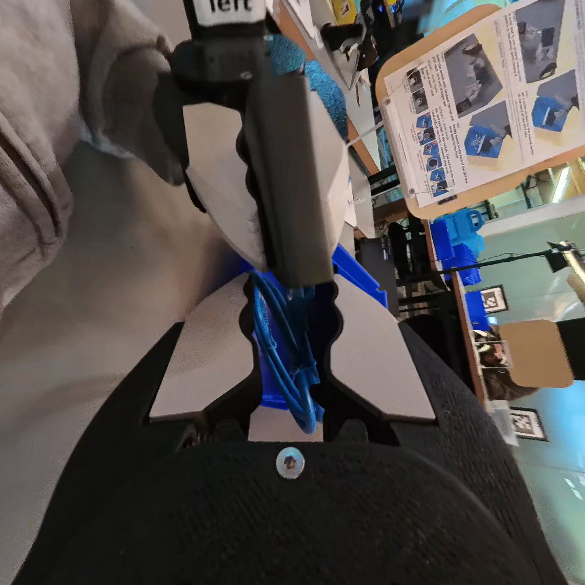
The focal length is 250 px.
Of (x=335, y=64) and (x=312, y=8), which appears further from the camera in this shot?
(x=335, y=64)

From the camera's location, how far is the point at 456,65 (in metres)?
0.482

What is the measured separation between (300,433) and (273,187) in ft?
1.229

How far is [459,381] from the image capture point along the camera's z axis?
71 mm

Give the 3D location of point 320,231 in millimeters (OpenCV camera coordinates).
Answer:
(9, -19, 77)

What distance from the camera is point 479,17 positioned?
45.3 cm

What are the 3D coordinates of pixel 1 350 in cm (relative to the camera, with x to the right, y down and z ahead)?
(-18.3, 3.6, 15.4)

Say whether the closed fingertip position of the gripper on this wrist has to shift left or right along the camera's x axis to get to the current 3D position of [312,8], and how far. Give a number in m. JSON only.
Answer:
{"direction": "right", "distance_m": 0.049}

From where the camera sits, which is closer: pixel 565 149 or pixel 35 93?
pixel 35 93

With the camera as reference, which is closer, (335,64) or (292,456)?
(292,456)

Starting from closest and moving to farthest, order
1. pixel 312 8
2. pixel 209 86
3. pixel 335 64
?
pixel 209 86, pixel 312 8, pixel 335 64

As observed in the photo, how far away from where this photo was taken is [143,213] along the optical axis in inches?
9.40

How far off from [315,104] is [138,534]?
6.36 inches

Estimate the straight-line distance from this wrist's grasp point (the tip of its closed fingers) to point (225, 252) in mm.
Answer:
193

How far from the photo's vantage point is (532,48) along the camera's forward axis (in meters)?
0.453

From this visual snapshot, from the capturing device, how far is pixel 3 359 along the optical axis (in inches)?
6.08

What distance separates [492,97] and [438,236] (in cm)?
148.8

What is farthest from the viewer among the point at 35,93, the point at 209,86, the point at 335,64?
the point at 335,64

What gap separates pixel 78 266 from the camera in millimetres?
192

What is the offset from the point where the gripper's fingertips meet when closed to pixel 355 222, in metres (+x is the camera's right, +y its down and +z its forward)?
(0.180, -0.191, 0.555)

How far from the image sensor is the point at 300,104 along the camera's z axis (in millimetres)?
70

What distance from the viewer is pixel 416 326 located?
2021mm

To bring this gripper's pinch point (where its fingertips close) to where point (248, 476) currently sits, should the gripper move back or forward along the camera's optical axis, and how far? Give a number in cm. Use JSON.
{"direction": "back", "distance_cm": 9.7}

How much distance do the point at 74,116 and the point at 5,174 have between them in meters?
0.066

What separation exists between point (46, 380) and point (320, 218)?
21.5 cm

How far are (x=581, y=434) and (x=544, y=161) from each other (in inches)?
143.81

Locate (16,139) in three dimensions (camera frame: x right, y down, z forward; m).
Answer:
(-0.091, -0.050, 0.081)
